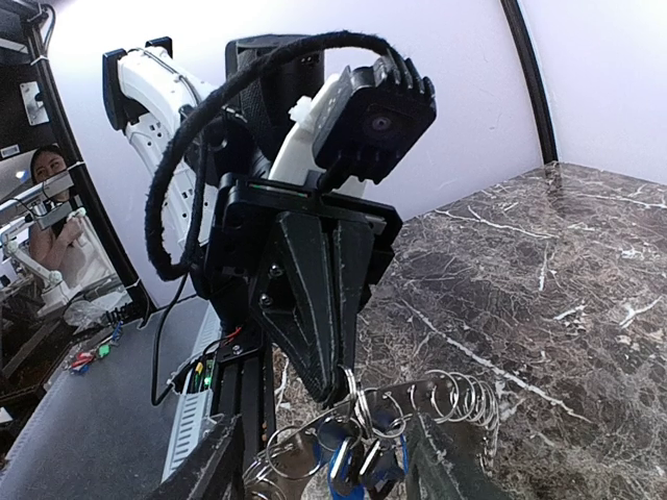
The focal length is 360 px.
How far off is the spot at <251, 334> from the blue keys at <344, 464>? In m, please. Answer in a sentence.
I get 0.382 meters.
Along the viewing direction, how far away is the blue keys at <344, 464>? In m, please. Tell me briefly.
Depth: 0.113 meters.
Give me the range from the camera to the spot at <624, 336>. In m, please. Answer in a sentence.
The camera is 0.239 meters from the spot at <624, 336>.
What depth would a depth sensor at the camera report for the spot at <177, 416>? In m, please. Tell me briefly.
About 0.372 meters from the camera.
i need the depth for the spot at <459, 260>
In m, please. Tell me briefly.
Estimated at 0.484 meters.
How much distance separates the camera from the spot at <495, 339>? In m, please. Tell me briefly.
Roughly 0.319 meters.
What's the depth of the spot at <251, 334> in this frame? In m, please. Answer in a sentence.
That's 0.478 meters.
